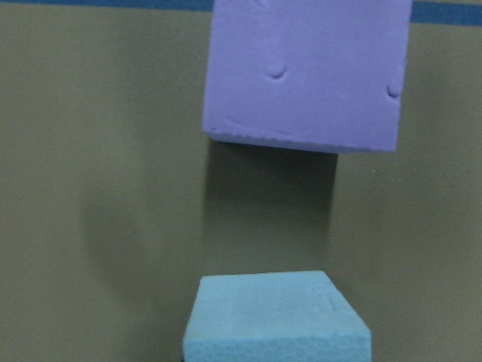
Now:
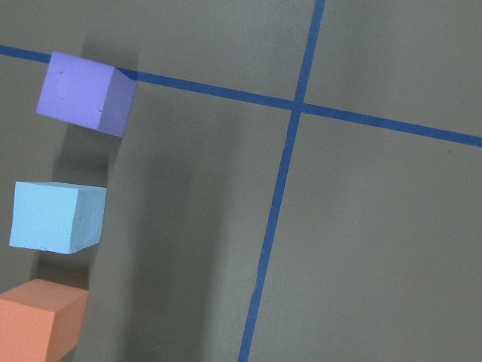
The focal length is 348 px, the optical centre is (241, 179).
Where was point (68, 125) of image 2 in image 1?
[211, 145]
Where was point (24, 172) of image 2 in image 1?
[127, 265]
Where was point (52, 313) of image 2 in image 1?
out of view
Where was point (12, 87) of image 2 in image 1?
[61, 76]
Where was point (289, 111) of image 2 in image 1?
out of view
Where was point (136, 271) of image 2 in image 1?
out of view
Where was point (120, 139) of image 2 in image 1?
[334, 157]
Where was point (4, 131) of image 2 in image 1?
[62, 182]
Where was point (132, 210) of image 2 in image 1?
[380, 307]
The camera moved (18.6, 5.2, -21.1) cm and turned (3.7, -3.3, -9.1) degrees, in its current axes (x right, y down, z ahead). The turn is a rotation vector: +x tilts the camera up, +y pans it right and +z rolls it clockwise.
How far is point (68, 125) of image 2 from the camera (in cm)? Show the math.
In image 1: (211, 145)
Lens distortion: small
Corrected for the turn = (211, 145) rotated by (-3.7, 3.3, 9.1) degrees = (235, 165)
Disparity in x = 235 − 68 = 167 px
Pixels from centre = 235 − 241 = -6 px
Depth = (focal length × move right − pixels from centre × move ahead) / disparity = (348 × 18.6 − (-6) × (-21.1)) / 167 = (6472.8 − 126.6) / 167 = 6346.2 / 167 = 38.0 cm
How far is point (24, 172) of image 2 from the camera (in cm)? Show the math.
In image 1: (127, 265)
Lens distortion: small
Corrected for the turn = (127, 265) rotated by (-3.7, 3.3, 9.1) degrees = (133, 270)
Disparity in x = 133 − 24 = 109 px
Pixels from centre = 133 − 241 = -108 px
Depth = (focal length × move right − pixels from centre × move ahead) / disparity = (348 × 18.6 − (-108) × (-21.1)) / 109 = (6472.8 − 2278.8) / 109 = 4194 / 109 = 38.5 cm
